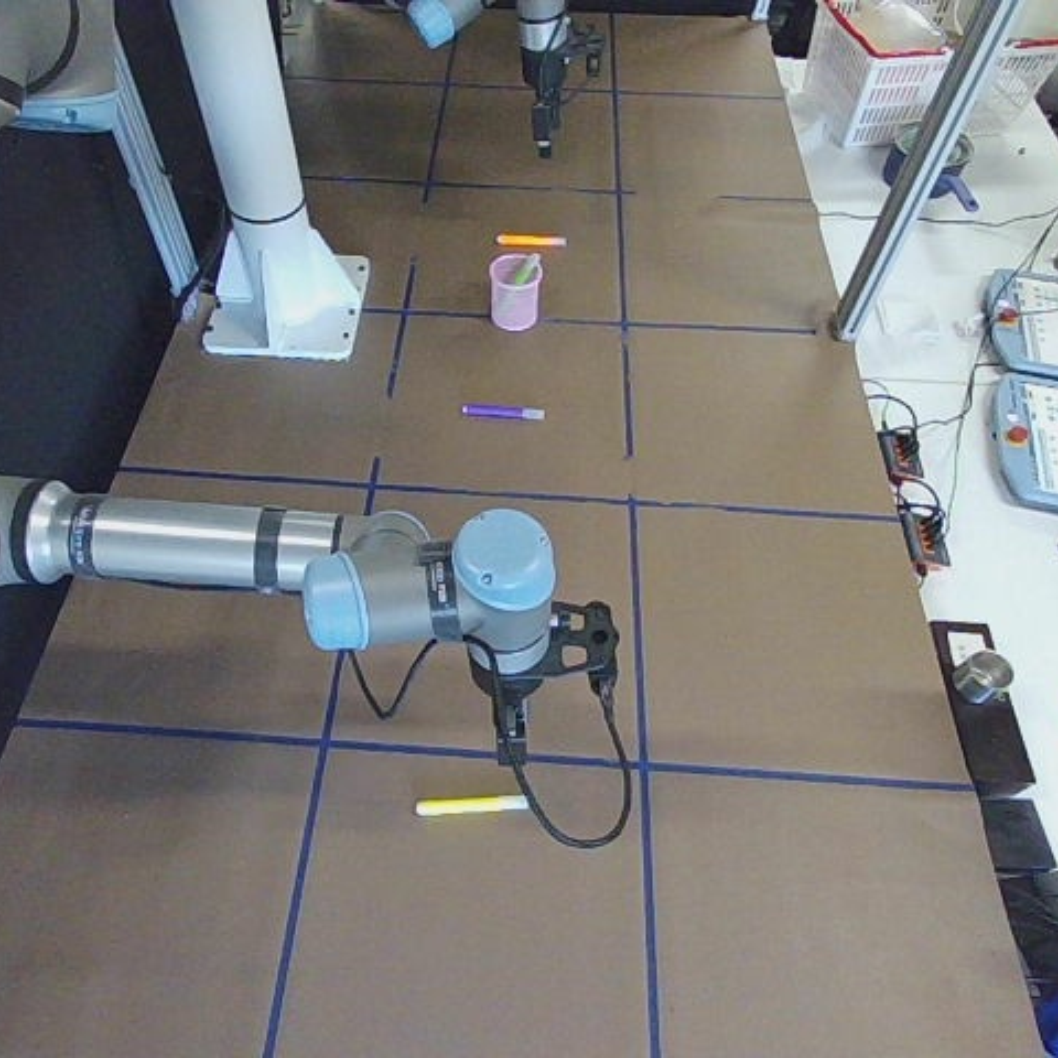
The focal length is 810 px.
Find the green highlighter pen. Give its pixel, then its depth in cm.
(530, 265), 142.5 cm
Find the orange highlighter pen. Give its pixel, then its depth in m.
(505, 239), 1.600 m
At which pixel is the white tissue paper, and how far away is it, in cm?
(895, 314), 162.3 cm
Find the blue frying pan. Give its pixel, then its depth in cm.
(951, 181), 176.2 cm
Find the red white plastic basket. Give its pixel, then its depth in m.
(882, 71), 1.816 m
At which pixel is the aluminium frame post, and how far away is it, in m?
(975, 34), 1.030 m
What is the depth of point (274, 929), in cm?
90.4
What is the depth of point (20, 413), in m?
1.141
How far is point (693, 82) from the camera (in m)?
1.952
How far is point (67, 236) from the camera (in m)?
1.214
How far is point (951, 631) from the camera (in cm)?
114.6
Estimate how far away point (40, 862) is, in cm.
94.3
